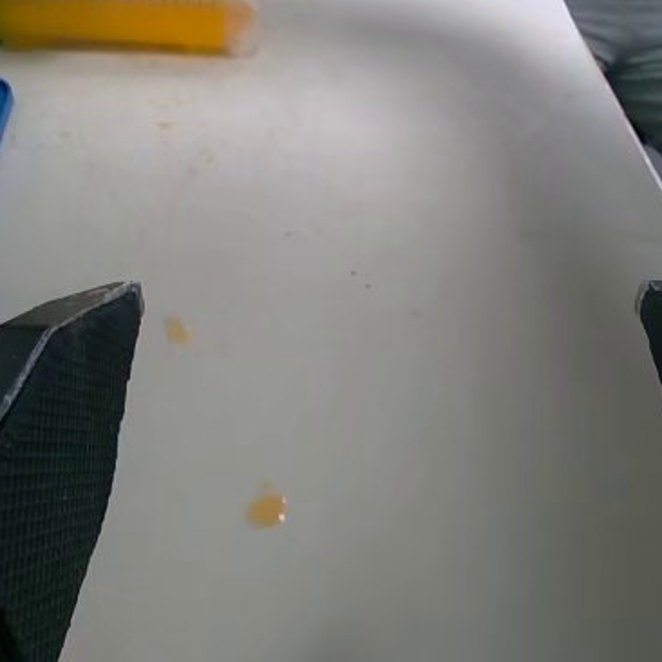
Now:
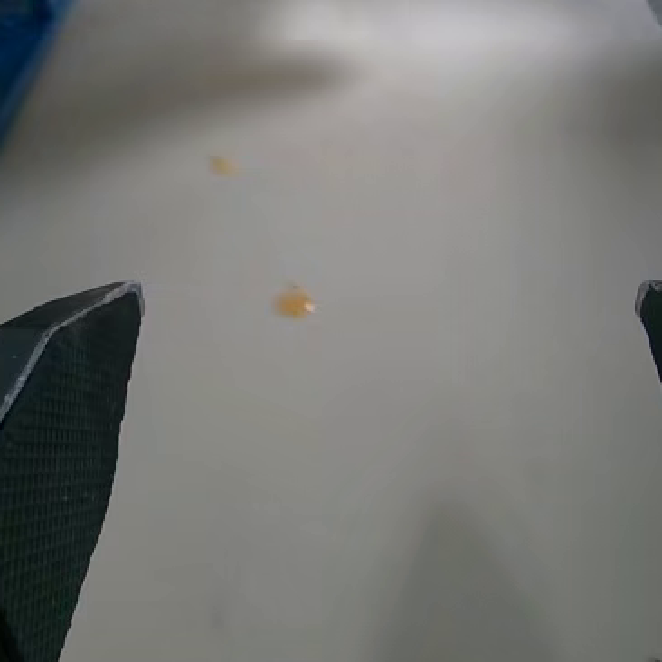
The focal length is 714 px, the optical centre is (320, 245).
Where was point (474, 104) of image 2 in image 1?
[432, 212]
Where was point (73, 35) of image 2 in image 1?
[9, 172]
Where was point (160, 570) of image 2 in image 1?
out of view
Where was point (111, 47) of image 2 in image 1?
[51, 185]
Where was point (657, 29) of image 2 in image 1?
[605, 88]
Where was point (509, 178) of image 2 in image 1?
[474, 308]
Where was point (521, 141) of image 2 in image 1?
[483, 257]
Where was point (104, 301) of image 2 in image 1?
on the gripper
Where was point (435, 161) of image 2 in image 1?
[398, 297]
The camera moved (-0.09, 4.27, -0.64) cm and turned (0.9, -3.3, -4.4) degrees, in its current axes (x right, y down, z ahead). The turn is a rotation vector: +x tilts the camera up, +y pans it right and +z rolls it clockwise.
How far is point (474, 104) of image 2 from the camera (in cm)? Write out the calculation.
Same point in image 1: (432, 212)
Lens distortion: small
Without the rotation = (432, 212) rotated by (-0.9, 3.3, 4.4) degrees = (476, 233)
Disparity in y = 233 - 104 = 129 px
Pixels from centre = 233 - 245 = -12 px
Depth = (focal length * move down - pixels from centre * move ahead) / disparity = (714 * 4.27 - (-12) * (-0.64)) / 129 = (3048.78 - 7.68) / 129 = 3041.1 / 129 = 23.6 cm
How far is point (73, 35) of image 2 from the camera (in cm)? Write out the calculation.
Same point in image 1: (9, 172)
Lens distortion: small
Without the rotation = (9, 172) rotated by (-0.9, 3.3, 4.4) degrees = (63, 163)
Disparity in y = 163 - 35 = 128 px
Pixels from centre = 163 - 245 = -82 px
Depth = (focal length * move down - pixels from centre * move ahead) / disparity = (714 * 4.27 - (-82) * (-0.64)) / 128 = (3048.78 - 52.48) / 128 = 2996.3 / 128 = 23.4 cm
